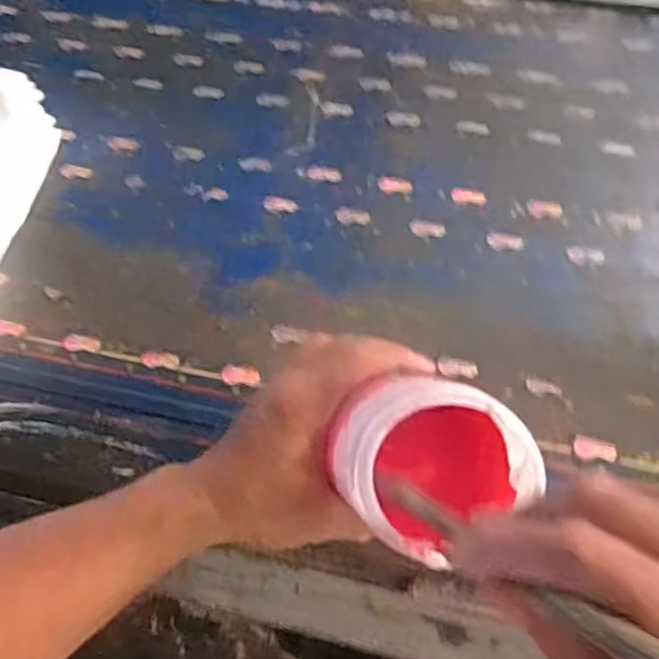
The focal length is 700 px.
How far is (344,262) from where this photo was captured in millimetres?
720

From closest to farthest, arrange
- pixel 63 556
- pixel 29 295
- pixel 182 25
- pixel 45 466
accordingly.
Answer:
pixel 63 556, pixel 45 466, pixel 29 295, pixel 182 25

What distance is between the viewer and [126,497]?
410mm

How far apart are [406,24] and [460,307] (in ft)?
1.400

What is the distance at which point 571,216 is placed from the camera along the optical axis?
0.775 meters

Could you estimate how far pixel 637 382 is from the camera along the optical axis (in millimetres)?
690

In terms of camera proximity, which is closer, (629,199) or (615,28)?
(629,199)

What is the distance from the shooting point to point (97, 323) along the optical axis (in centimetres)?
65.7

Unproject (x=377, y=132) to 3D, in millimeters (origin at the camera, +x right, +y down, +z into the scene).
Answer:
(51, -226, 812)

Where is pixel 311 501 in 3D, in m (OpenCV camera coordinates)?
(-0.014, 0.099, 0.424)

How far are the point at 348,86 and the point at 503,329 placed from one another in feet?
1.158

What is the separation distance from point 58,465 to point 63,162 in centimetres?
34.9

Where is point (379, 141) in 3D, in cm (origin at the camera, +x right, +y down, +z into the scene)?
(5.2, -21.4, 80.4)

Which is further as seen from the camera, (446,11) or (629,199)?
(446,11)

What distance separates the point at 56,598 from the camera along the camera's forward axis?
380 millimetres

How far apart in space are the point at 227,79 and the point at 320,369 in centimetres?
53.6

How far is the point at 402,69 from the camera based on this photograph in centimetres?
87.2

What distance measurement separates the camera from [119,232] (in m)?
0.704

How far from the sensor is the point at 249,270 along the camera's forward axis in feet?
2.290

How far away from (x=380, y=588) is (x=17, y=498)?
1.018ft

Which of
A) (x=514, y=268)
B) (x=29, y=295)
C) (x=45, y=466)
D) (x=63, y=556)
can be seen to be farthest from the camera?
(x=514, y=268)

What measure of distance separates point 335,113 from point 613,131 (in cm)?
30.9

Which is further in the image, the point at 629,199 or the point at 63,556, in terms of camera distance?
the point at 629,199
